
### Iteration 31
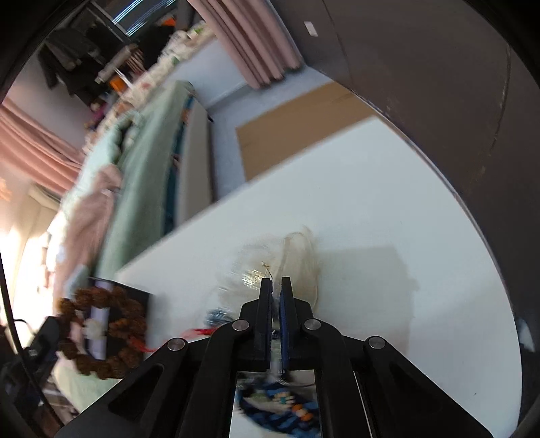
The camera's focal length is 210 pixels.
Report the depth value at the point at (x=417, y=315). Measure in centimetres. 10.0

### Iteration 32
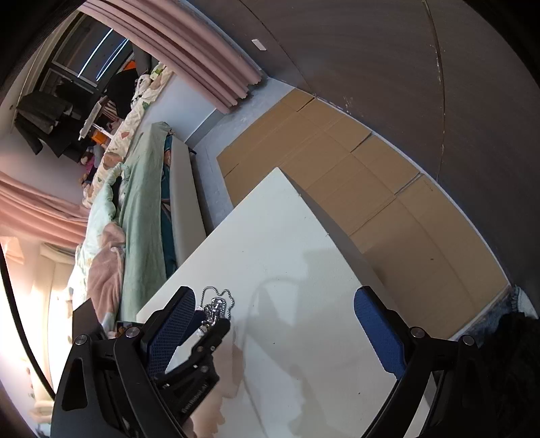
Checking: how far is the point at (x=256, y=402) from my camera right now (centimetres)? 16.6
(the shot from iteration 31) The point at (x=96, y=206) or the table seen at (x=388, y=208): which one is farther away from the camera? point at (x=96, y=206)
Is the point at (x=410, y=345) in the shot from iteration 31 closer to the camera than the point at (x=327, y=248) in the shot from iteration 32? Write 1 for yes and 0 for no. 1
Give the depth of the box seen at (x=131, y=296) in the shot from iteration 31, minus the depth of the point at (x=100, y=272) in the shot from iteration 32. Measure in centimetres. -30.5
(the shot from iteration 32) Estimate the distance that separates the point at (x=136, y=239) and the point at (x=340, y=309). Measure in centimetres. 61.4
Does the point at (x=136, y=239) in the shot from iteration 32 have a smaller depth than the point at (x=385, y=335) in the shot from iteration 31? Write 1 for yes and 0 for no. 0
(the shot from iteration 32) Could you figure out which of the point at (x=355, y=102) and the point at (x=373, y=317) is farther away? point at (x=355, y=102)
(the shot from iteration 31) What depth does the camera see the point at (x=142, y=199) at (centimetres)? 43.5
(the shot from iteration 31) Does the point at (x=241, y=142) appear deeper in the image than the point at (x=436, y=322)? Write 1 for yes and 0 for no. 1
